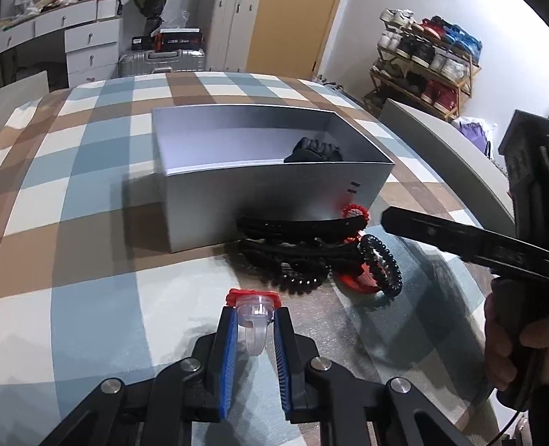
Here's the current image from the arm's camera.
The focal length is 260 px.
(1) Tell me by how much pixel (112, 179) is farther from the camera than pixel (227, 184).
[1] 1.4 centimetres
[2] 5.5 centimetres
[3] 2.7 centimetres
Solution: 2
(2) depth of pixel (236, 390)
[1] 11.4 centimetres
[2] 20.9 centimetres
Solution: 1
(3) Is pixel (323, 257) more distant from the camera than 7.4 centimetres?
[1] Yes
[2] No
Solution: 1
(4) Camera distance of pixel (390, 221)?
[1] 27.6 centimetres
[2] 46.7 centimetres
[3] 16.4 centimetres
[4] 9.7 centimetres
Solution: 3
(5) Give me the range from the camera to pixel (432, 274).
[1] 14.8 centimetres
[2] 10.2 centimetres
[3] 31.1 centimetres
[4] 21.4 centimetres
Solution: 4
